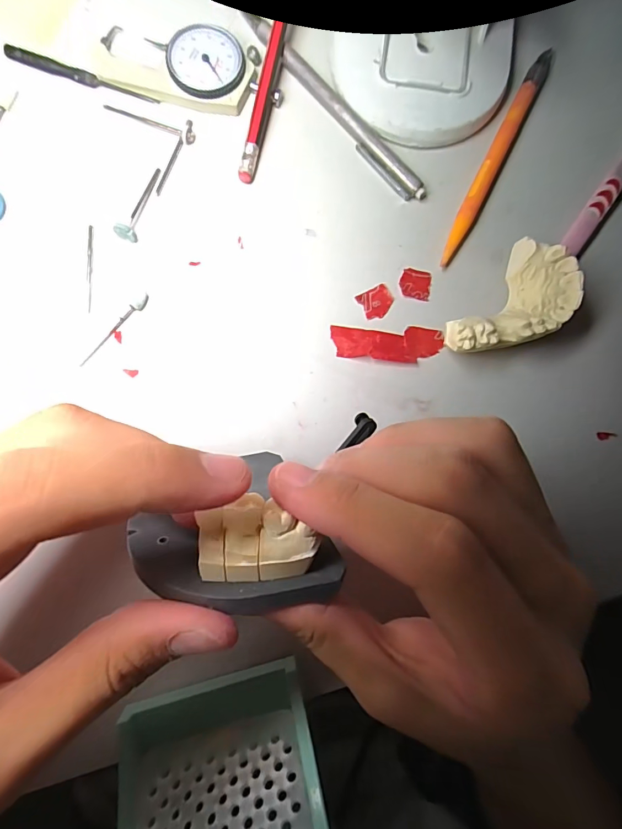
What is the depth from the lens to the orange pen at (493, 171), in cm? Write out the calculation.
Edges: (549, 49), (441, 267)
True size across the line of sight ≈ 12.9 cm
Apparent size = √((549 − 441)² + (267 − 49)²) = 243 px
Focal length ≈ 420 px
Distance from the camera = focal length × true size ÷ apparent size = 420 × 12.9 ÷ 243 = 22.3 cm
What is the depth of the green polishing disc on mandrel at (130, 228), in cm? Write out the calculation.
Edges: (157, 168), (131, 242)
True size across the line of sight ≈ 3.8 cm
Apparent size = √((157 − 131)² + (242 − 168)²) = 78 px
Distance from the camera = focal length × true size ÷ apparent size = 420 × 3.8 ÷ 78 = 20.5 cm
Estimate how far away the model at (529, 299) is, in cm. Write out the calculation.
Edges: (560, 244), (467, 353)
True size across the line of sight ≈ 6.9 cm
Apparent size = √((560 − 467)² + (353 − 244)²) = 143 px
Distance from the camera = focal length × true size ÷ apparent size = 420 × 6.9 ÷ 143 = 20.3 cm
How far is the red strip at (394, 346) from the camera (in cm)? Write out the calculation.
Edges: (332, 341), (443, 344)
True size across the line of sight ≈ 5.5 cm
Apparent size = √((443 − 332)² + (344 − 341)²) = 111 px
Distance from the camera = focal length × true size ÷ apparent size = 420 × 5.5 ÷ 111 = 20.8 cm
